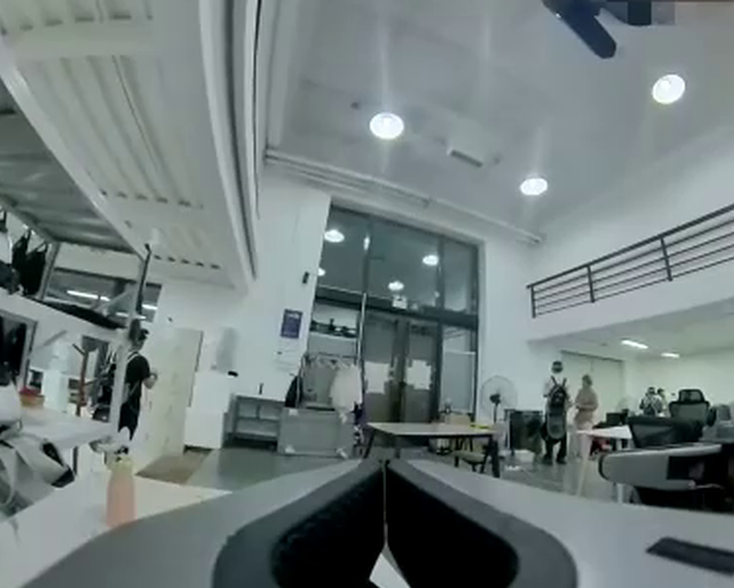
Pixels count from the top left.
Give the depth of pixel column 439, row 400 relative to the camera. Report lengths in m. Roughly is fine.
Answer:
approximately 5.48 metres
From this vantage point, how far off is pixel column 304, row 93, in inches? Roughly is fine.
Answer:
approximately 161 inches
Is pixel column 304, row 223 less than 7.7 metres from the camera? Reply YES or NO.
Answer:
YES
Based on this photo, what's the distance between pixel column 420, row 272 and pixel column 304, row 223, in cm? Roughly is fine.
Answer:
approximately 255 centimetres
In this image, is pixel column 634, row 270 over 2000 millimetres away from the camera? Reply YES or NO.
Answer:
YES
